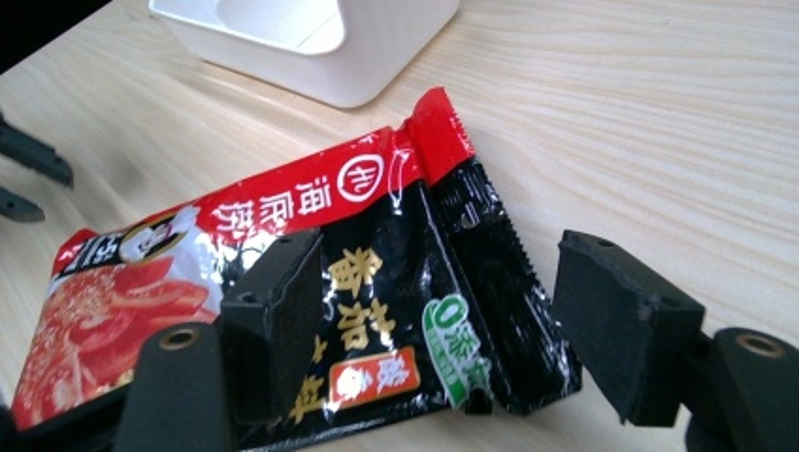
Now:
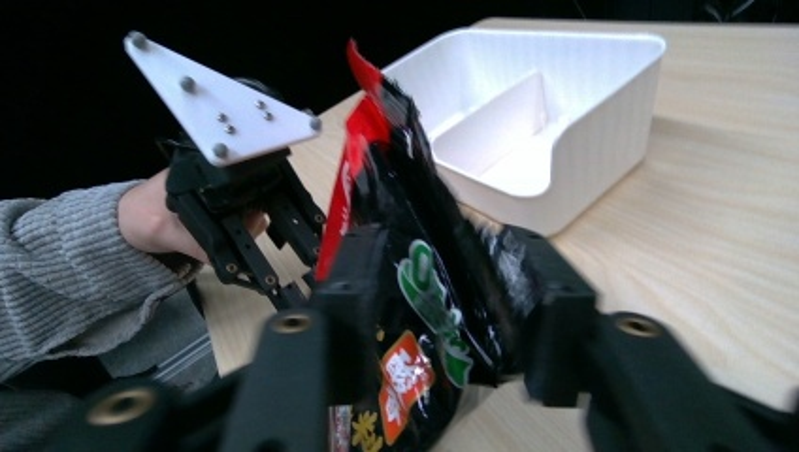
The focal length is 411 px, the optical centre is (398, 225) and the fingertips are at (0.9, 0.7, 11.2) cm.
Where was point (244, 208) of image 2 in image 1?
out of view
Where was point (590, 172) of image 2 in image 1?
[396, 21]
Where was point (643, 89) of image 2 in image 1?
out of view
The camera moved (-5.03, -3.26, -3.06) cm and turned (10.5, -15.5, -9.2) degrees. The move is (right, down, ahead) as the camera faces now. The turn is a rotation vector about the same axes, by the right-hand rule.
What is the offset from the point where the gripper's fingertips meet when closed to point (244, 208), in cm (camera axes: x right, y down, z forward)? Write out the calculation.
In image 1: out of view, so can't triangulate
Depth by eye: about 24.6 cm
Right of the camera = (x - centre x) * depth / focal length = (244 - 398) * 24.6 / 411 = -9.2 cm
Down from the camera = (y - centre y) * depth / focal length = (208 - 225) * 24.6 / 411 = -1.0 cm
From the fingertips = (right, down, depth) - fingertips = (-9.2, -1.0, 24.6) - (0.9, 0.7, 11.2) = (-10.1, -1.7, 13.4) cm
Between the fingers? no
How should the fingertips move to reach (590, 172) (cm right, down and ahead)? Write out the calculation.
In image 1: (396, 21)
Lens distortion: small
Corrected for the turn = (396, 21) rotated by (-10.5, 15.5, 9.2) degrees = (532, 112)
Disparity in y = 112 - 172 = -60 px
Pixels from centre = 112 - 225 = -113 px
Depth = (focal length * move down - pixels from centre * move ahead) / disparity = (411 * (-3.26) - (-113) * (-3.06)) / (-60) = (-1339.86 - 345.78) / (-60) = -1685.64 / (-60) = 28.1 cm
Right of the camera = (x - centre x) * depth / focal length = (590 - 398) * 28.1 / 411 = 13.1 cm
Down from the camera = (y - centre y) * depth / focal length = (172 - 225) * 28.1 / 411 = -3.6 cm
From the fingertips = (right, down, depth) - fingertips = (13.1, -3.6, 28.1) - (0.9, 0.7, 11.2) = (12.2, -4.3, 16.9) cm
Between the fingers? no
